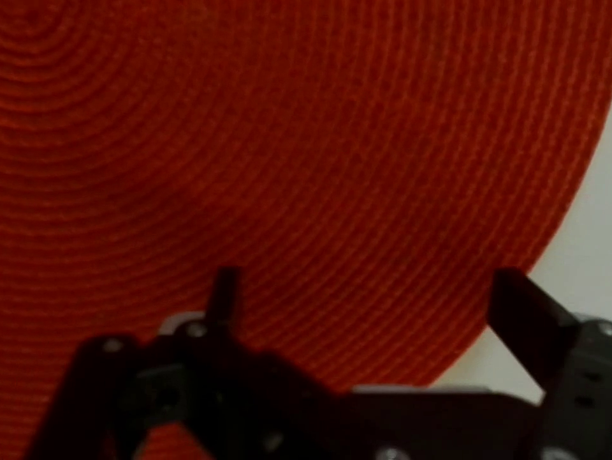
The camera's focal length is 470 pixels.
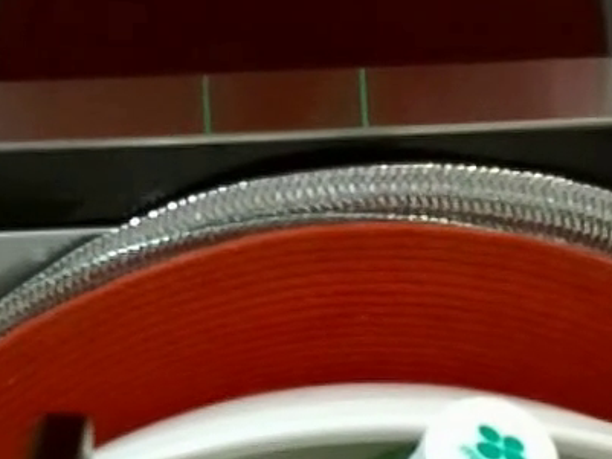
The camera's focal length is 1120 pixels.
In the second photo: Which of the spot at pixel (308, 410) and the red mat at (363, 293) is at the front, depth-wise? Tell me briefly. That's the spot at pixel (308, 410).
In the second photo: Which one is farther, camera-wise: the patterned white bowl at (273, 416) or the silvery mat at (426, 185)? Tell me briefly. The silvery mat is farther.
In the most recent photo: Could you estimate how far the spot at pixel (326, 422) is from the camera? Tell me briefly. Roughly 275 millimeters from the viewpoint.
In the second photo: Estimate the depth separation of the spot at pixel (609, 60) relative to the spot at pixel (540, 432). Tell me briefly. About 113 millimeters further away.
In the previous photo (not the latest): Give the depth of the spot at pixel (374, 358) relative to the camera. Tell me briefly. It's roughly 168 millimeters from the lens.
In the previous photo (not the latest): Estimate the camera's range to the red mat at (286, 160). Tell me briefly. That's 154 millimeters.
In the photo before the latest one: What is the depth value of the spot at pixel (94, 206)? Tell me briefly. Looks like 153 millimeters.
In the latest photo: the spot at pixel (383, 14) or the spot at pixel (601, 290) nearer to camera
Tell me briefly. The closer one is the spot at pixel (601, 290).
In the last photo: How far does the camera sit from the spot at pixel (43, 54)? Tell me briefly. Maybe 367 millimeters.
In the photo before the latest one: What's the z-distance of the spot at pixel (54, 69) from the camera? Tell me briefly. The depth is 143 millimeters.
